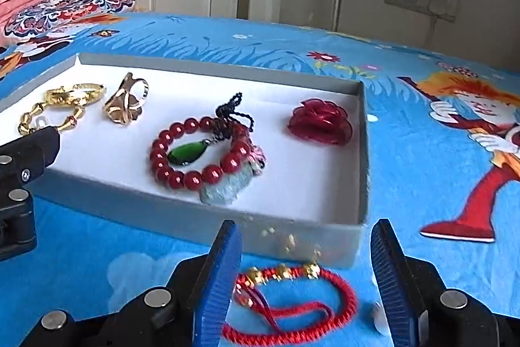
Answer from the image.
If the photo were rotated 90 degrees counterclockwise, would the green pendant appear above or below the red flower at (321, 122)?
Below

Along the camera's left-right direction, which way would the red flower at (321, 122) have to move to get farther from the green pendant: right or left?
Right

